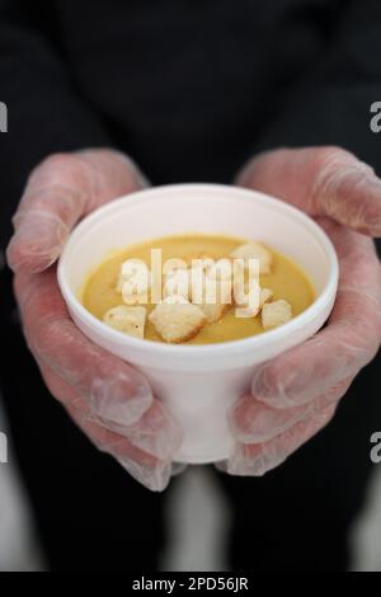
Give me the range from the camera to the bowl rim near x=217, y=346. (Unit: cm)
37.8
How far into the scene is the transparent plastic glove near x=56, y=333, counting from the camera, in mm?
414
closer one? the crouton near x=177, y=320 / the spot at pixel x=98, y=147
crouton near x=177, y=320
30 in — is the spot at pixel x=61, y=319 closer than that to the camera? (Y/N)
Y
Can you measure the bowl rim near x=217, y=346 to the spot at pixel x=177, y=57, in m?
0.198
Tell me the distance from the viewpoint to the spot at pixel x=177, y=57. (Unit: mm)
518
